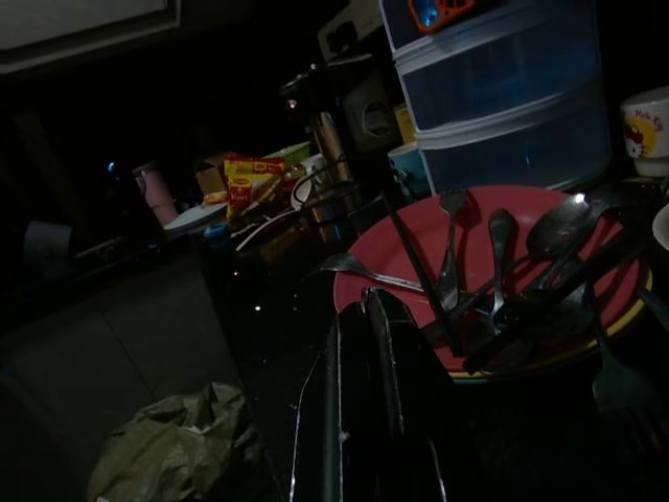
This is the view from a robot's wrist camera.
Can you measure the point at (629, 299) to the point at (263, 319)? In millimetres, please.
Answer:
My estimate is 343 mm.
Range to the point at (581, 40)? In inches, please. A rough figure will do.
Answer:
That's 18 in.
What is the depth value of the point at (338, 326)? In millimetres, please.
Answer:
It's roughly 89 mm from the lens.
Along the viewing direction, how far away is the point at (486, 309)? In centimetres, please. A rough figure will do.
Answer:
It's about 29 cm away.
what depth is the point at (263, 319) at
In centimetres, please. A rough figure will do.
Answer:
Around 47 cm.
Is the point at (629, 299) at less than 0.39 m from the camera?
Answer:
yes
